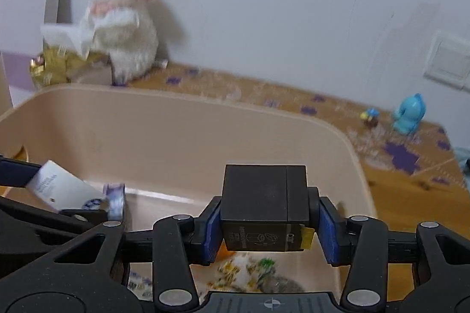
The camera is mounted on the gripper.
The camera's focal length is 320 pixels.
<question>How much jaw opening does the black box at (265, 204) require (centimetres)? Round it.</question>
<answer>4 cm</answer>
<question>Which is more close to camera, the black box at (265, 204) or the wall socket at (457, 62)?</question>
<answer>The black box</answer>
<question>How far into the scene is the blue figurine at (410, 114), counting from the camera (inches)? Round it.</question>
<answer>20 in</answer>
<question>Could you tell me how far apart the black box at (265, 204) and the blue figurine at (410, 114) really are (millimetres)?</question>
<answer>444 mm</answer>
